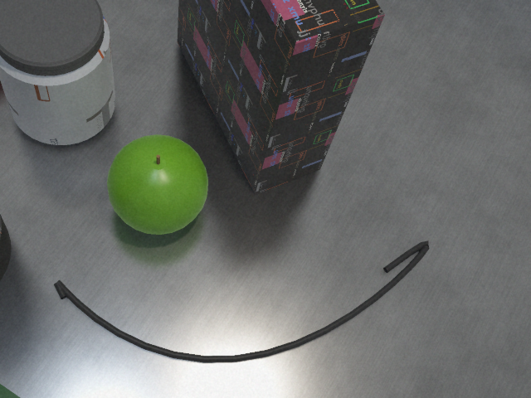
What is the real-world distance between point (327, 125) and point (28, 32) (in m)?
0.219

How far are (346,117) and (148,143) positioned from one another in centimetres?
19.0

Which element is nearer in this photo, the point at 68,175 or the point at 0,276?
the point at 0,276

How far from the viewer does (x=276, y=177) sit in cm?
60.5

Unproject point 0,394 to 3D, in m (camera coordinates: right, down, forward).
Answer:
(-0.182, 0.134, 0.524)

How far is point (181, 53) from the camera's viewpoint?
0.665m

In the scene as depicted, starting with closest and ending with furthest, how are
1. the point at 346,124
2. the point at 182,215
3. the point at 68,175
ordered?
the point at 182,215
the point at 68,175
the point at 346,124

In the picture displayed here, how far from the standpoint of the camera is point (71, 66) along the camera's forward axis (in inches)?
20.66

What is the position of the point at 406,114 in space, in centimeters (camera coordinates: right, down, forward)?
(12.3, -7.4, 66.8)

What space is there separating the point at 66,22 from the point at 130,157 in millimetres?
102

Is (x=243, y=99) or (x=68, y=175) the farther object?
(x=68, y=175)

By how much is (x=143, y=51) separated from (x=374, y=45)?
0.208 m

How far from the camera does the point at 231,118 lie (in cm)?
60.3

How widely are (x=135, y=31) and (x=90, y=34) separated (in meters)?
0.144

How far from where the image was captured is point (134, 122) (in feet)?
2.069

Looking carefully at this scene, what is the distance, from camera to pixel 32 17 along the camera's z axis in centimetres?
52.9

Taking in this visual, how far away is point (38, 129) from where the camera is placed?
0.588 meters

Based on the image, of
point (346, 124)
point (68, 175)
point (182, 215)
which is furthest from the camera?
point (346, 124)

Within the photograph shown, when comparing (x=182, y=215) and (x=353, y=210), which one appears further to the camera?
(x=353, y=210)

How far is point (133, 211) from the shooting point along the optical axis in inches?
21.36

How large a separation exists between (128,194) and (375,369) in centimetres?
22.2

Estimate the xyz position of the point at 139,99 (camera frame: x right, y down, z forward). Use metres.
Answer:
(-0.105, -0.084, 0.640)

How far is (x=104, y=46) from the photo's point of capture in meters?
0.547
